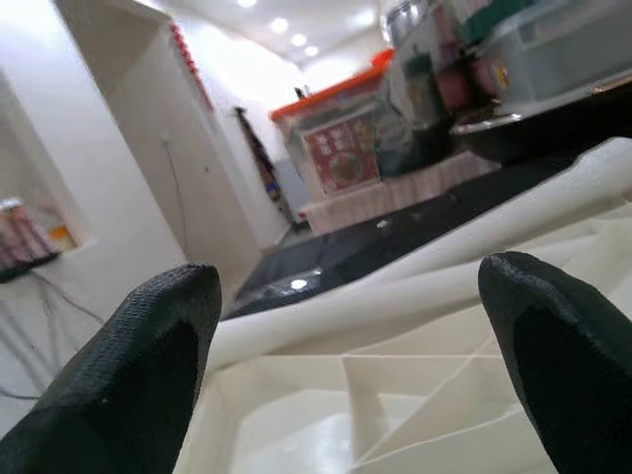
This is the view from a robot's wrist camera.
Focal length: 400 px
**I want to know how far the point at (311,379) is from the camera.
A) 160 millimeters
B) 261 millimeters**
B

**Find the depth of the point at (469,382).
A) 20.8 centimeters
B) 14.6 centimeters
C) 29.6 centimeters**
A

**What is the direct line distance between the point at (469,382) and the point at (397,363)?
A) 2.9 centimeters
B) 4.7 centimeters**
B

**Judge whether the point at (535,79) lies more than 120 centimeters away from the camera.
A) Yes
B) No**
B

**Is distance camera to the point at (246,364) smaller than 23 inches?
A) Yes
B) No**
A

